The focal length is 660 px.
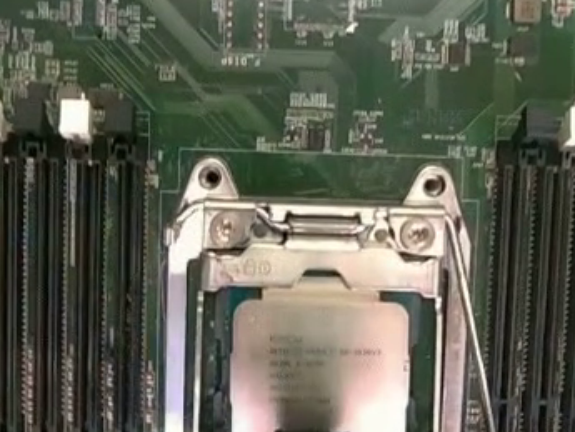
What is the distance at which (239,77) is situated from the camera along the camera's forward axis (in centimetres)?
16.5

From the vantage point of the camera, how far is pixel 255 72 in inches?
6.51

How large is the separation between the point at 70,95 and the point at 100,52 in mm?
13

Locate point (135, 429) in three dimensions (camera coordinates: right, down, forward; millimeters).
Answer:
(-39, 55, 169)

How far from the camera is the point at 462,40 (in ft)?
0.546

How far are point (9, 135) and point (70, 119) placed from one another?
2.0 cm

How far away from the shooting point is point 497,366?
0.559 ft

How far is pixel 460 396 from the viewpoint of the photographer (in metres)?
0.170

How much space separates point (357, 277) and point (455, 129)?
0.149 ft

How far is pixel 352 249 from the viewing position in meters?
0.163

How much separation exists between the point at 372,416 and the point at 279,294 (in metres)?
0.038

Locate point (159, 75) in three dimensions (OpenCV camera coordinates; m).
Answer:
(-0.032, -0.035, 0.165)

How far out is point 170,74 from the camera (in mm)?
165

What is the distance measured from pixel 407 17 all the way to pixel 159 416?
119mm

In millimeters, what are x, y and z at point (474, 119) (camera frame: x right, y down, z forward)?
(47, -25, 168)

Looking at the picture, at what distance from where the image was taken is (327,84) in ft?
0.545

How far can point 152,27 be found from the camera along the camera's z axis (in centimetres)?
16.4

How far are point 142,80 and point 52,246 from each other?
0.047m
